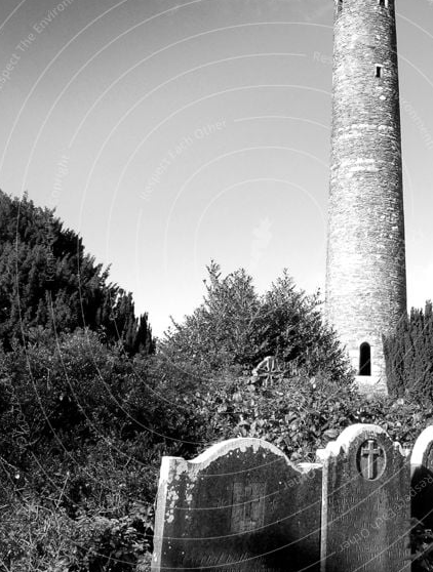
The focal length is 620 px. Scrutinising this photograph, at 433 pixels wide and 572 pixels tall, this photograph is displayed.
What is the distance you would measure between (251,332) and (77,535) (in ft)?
30.7

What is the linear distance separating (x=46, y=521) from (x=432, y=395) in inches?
441

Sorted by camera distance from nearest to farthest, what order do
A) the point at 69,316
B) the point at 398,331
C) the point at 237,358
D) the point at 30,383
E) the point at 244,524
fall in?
1. the point at 244,524
2. the point at 30,383
3. the point at 237,358
4. the point at 69,316
5. the point at 398,331

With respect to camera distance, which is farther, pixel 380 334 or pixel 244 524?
pixel 380 334

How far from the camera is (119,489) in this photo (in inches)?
213

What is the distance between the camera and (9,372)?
738 centimetres

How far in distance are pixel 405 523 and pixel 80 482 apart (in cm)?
286

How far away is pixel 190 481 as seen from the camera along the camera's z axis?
419 cm

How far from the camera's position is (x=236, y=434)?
670cm

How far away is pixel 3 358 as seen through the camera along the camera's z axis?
7.69m

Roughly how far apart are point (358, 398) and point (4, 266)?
36.7ft

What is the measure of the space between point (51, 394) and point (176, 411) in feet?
4.70

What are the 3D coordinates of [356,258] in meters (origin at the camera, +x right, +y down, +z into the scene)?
(4.63, -0.90, 20.21)

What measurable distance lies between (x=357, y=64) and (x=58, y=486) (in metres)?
19.5

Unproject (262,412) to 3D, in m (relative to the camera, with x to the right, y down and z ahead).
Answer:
(0.51, 1.40, 6.89)

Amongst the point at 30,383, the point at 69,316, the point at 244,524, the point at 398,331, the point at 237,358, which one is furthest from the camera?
the point at 398,331

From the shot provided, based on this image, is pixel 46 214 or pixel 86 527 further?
pixel 46 214

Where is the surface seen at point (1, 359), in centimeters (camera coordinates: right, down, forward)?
(-254, 87, 758)

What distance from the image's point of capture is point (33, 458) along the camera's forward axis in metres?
6.19

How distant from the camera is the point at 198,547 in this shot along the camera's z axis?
4149 mm

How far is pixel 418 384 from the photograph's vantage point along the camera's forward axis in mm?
16300

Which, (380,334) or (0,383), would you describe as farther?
(380,334)

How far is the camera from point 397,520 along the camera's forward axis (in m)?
4.78
